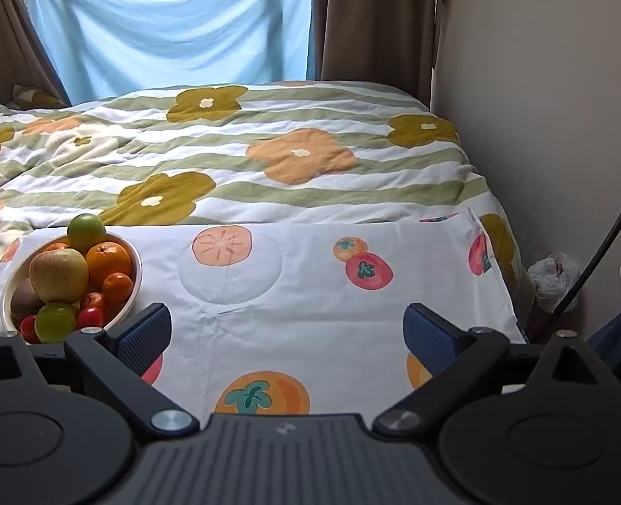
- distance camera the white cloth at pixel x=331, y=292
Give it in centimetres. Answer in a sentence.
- The depth of the white cloth at pixel x=331, y=292 is 46.4 centimetres.
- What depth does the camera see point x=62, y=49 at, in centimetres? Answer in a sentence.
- The camera is separated from point x=62, y=49 by 133.8 centimetres.
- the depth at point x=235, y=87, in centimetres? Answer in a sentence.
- The estimated depth of point x=235, y=87 from the camera is 129.7 centimetres.
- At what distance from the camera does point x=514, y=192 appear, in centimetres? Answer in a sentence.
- In camera coordinates, point x=514, y=192 has a depth of 106.1 centimetres.
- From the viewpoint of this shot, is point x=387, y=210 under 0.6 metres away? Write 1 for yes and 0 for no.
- 0
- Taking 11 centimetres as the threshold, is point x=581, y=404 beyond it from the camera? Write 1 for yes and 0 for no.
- 0
